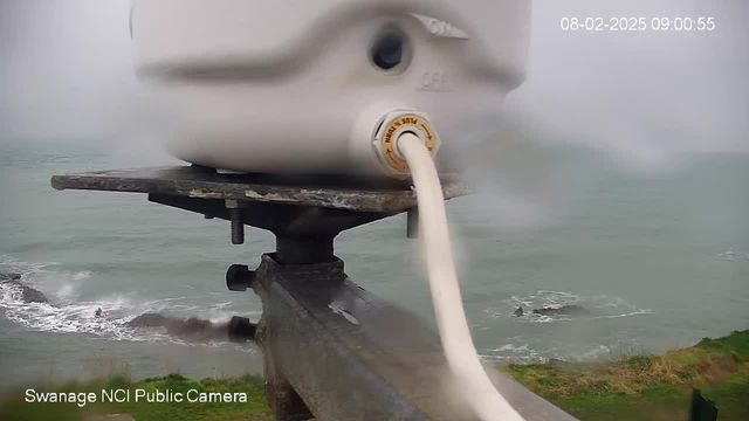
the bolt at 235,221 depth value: 0.737 m
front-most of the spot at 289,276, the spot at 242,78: the spot at 242,78
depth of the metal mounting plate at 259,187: 0.660 m
